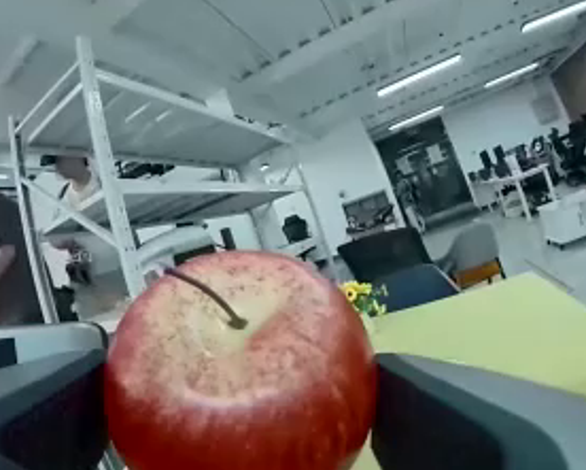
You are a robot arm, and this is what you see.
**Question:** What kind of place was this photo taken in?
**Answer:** An indoor office or workshop

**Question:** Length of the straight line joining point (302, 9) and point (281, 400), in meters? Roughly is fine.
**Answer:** 3.2m

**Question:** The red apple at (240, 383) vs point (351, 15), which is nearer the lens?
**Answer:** the red apple at (240, 383)

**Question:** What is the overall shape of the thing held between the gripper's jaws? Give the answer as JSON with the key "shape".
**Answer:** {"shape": "round"}

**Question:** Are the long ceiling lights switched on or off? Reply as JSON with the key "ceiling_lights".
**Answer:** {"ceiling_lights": "on"}

